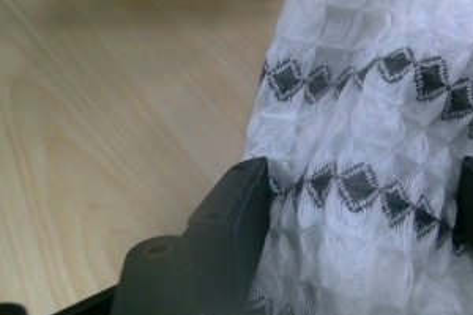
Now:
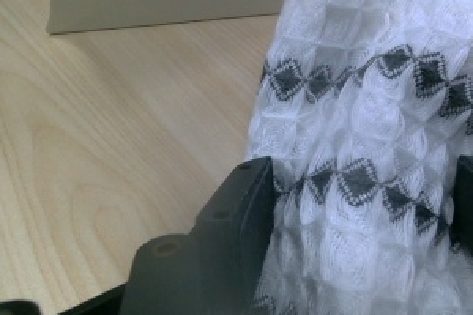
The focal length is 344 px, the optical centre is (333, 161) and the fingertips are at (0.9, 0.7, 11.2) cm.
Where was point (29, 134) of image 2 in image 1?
[43, 148]
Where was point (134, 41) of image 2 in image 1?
[143, 43]
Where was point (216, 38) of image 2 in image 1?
[221, 37]
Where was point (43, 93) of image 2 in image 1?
[57, 103]
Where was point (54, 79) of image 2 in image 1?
[69, 89]
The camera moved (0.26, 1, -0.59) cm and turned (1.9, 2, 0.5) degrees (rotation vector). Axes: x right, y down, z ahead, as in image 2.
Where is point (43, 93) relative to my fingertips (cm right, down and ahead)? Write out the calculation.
Same point in image 1: (57, 103)
Lens distortion: small
Corrected for the turn = (57, 103) rotated by (-1.9, -2, -0.5) degrees = (38, 116)
Shift in y = 116 − 93 = 23 px
Pixels from centre = 116 − 161 = -45 px
Depth = (focal length × move down − pixels from centre × move ahead) ÷ shift = (344 × 1 − (-45) × (-0.59)) ÷ 23 = (344 − 26.55) ÷ 23 = 317.45 ÷ 23 = 13.8 cm
Right of the camera ≈ -11.8 cm
Down from the camera ≈ -2.8 cm
Offset = (right, down, depth) − fingertips = (-11.8, -2.8, 13.8) − (0.9, 0.7, 11.2) = (-12.7, -3.5, 2.6) cm
Between the fingers? no
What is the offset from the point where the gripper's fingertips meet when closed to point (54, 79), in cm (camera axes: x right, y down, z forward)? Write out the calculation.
Same point in image 1: (69, 89)
Lens distortion: small
Corrected for the turn = (69, 89) rotated by (-1.9, -2, -0.5) degrees = (51, 101)
Shift in y = 101 − 79 = 22 px
Pixels from centre = 101 − 161 = -60 px
Depth = (focal length × move down − pixels from centre × move ahead) ÷ shift = (344 × 1 − (-60) × (-0.59)) ÷ 22 = (344 − 35.4) ÷ 22 = 308.6 ÷ 22 = 14.0 cm
Right of the camera ≈ -11.5 cm
Down from the camera ≈ -3.4 cm
Offset = (right, down, depth) − fingertips = (-11.5, -3.4, 14.0) − (0.9, 0.7, 11.2) = (-12.4, -4.1, 2.8) cm
Between the fingers? no
